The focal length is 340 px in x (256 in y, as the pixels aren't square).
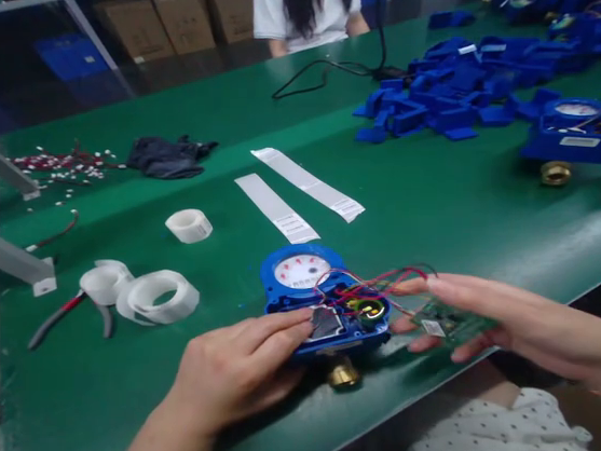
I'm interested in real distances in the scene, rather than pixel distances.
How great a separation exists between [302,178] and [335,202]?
0.343 feet

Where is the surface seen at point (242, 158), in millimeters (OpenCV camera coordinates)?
(-121, -184, 696)

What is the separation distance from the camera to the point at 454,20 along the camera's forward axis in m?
1.17

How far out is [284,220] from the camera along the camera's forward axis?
20.47 inches

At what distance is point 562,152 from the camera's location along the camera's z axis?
48.7 cm

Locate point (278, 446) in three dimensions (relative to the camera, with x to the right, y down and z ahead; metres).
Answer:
(-0.020, 0.257, 0.285)

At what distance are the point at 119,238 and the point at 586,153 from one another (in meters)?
0.73

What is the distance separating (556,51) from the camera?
78.9 cm

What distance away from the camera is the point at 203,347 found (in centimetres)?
27.1

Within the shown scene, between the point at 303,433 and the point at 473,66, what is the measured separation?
936 mm

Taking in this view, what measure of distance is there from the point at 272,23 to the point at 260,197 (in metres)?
1.17

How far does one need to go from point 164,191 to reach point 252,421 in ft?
1.71

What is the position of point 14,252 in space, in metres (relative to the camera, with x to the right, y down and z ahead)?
(-0.403, 0.049, 0.461)

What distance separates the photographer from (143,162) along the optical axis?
2.151ft

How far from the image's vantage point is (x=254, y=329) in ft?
0.88

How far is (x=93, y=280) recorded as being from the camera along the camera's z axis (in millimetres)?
428

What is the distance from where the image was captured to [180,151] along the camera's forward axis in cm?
67.3
